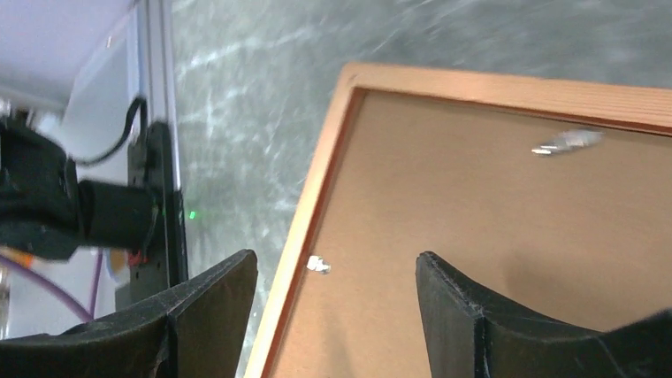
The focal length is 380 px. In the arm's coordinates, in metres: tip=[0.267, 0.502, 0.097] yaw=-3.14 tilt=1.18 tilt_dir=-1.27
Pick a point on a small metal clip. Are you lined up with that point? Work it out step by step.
Small metal clip: at (574, 139)
Where the gripper would land if lowered straight down: (416, 268)
Offset right in the picture ≈ 0.079 m
Offset up in the picture ≈ 0.053 m
Picture right, in the arm's axes = (cos(yaw), sin(yaw)) = (cos(-3.14), sin(-3.14)) = (-1.000, -0.002)
Picture up, in the arm's axes = (-sin(yaw), cos(yaw)) = (0.002, -1.000)
Move = offset right · picture right + offset up · picture up = 0.079 · (-1.000, -0.002) + 0.053 · (0.002, -1.000) = (-0.079, -0.053) m
Goal = tip + move = (0.267, 0.502) + (-0.079, -0.053) = (0.188, 0.449) m
Length of the move = √((-0.079)² + (-0.053)²) = 0.095 m
Lined up (within 0.02 m)? 0.095 ≥ 0.02, so no
